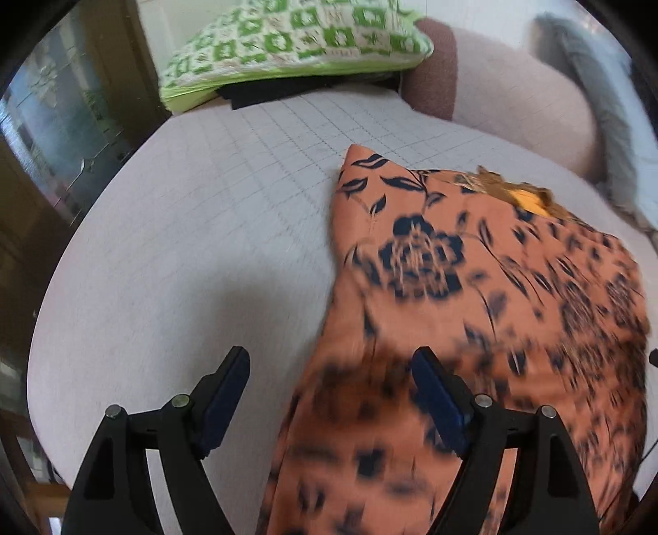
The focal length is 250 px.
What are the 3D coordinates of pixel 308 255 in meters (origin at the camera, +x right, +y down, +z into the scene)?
(-0.014, -0.020, 0.184)

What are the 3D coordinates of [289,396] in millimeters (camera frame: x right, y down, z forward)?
(-22, 67, 137)

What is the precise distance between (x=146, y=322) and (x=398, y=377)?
0.19 metres

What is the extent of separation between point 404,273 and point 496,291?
71 mm

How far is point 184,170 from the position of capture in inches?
9.98

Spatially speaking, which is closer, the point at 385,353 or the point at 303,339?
the point at 385,353

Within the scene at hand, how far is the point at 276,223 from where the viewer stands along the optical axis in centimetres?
20.1

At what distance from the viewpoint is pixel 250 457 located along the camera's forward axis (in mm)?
117

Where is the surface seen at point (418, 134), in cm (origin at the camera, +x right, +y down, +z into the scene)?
(12.7, -20.5, 29.0)

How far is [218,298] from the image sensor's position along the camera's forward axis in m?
0.17

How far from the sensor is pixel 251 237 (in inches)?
7.65

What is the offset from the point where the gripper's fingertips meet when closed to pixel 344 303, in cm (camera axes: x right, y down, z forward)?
(1.0, -2.3, 0.8)

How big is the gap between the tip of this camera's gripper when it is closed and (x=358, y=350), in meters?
0.02

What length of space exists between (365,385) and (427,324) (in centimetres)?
5.0

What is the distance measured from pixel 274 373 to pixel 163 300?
109 millimetres

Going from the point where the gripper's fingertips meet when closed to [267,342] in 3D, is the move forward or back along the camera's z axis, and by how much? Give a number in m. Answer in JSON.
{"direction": "forward", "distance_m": 0.023}

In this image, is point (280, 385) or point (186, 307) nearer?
point (280, 385)

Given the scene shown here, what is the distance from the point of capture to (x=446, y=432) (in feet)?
0.22

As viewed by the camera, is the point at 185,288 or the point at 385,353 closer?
the point at 385,353

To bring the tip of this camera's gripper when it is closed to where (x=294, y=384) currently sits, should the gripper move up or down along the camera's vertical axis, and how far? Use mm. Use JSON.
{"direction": "down", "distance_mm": 26}

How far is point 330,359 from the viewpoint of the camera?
0.415ft

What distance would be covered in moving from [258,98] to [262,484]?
0.47 metres

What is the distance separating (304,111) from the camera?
30.3 centimetres

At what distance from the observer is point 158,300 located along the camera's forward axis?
0.17 meters

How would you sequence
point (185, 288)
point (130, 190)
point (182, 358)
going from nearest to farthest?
point (182, 358) → point (185, 288) → point (130, 190)

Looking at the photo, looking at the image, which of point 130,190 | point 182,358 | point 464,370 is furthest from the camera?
point 130,190

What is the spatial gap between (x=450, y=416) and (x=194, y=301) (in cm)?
17.4
